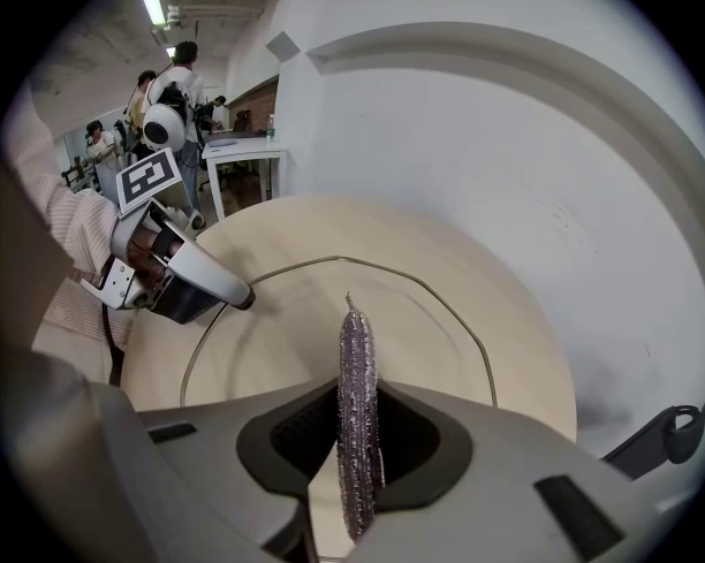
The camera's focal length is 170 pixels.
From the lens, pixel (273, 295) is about 258 millimetres away.
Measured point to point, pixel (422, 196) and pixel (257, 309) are 792 millimetres apart.
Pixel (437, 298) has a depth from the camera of 323 millimetres.
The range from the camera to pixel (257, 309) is 234 millimetres.
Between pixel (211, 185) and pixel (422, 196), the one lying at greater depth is pixel (211, 185).
